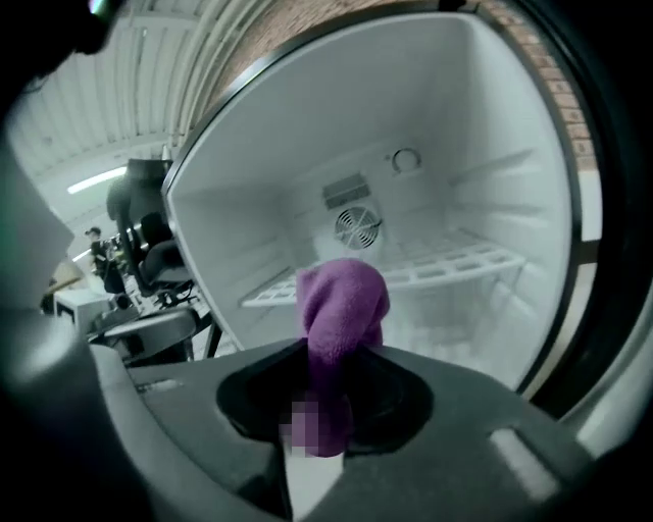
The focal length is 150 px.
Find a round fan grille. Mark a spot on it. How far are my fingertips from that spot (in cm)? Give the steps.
Where the fingertips would meet: pixel (319, 335), depth ≈ 10.7 cm
Round fan grille: pixel (357, 223), depth ≈ 27.1 cm
Forward = object depth − fingertip depth = 27.1 − 10.7 = 16.4 cm
Right of the fingertips ≈ 5.9 cm
Down from the fingertips ≈ -12.4 cm
Distance = √(forward² + right² + down²) = √(16.4² + 5.9² + (-12.4)²) = 21.4 cm
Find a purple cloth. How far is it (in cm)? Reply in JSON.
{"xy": [343, 303], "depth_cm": 8.8}
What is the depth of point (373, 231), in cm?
26.3
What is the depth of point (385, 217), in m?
0.250
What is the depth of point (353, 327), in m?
0.085
